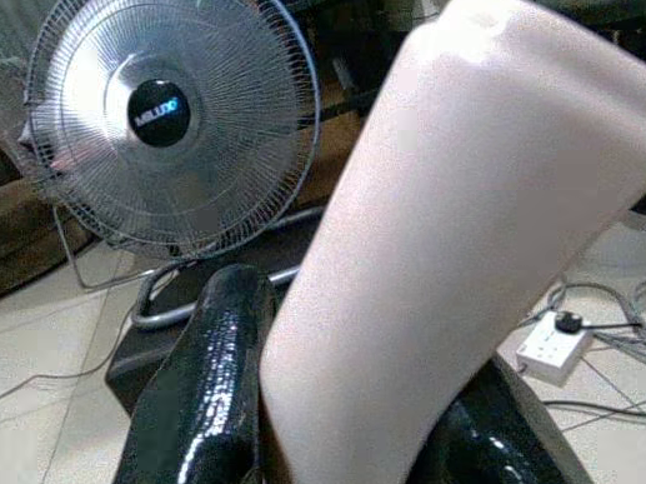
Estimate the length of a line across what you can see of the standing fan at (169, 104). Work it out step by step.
True span ≈ 44.3 cm
Opposite edges: (26, 104), (318, 104)
Span in pixels = 318 - 26 = 292 px
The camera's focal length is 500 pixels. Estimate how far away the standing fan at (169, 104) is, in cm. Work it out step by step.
Depth = focal length × true span / span in pixels = 500 × 44.3 / 292 = 75.9 cm
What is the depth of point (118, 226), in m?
0.79
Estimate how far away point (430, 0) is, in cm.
95.4
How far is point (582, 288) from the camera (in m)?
1.00
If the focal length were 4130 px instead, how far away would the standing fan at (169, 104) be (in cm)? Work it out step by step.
Depth = focal length × true span / span in pixels = 4130 × 44.3 / 292 = 626.6 cm
